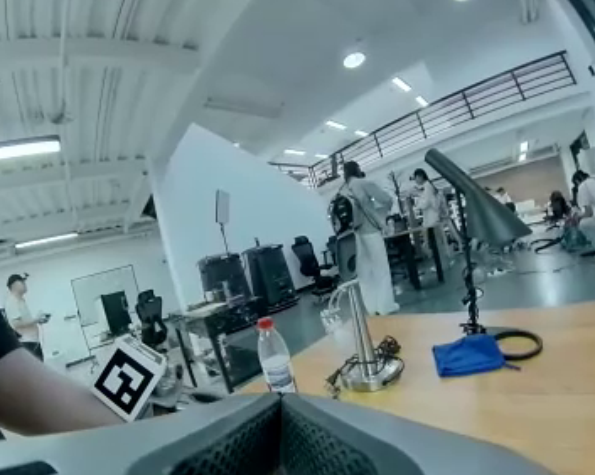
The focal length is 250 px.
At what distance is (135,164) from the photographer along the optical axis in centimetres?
310.3

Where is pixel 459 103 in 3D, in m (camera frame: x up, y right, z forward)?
(2.843, 3.289, 4.569)

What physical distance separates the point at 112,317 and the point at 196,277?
116.2 centimetres

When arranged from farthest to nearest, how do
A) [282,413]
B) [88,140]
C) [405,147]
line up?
[405,147], [88,140], [282,413]

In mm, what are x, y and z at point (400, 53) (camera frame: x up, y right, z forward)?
(3371, 1828, 4024)

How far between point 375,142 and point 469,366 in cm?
588.1

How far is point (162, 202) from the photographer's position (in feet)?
10.08

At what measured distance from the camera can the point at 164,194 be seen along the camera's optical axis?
10.196 feet

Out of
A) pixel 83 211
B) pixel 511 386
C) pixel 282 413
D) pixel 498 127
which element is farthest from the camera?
pixel 498 127

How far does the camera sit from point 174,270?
2.98 meters

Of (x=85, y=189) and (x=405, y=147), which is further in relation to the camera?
(x=405, y=147)

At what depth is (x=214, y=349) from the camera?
1.55 metres

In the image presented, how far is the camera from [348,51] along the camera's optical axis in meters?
3.75

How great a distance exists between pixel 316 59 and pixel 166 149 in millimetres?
2716

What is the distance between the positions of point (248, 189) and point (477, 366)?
159.90 inches

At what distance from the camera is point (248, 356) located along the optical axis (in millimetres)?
1987

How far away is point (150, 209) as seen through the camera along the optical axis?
13.401 ft

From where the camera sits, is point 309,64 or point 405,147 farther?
point 405,147

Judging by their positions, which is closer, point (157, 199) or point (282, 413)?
point (282, 413)

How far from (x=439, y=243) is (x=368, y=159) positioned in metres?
3.32

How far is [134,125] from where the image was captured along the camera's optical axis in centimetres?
243.7

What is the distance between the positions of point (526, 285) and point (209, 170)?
417.1 cm

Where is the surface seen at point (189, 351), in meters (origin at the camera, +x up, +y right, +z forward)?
(-1.337, -1.301, 2.697)
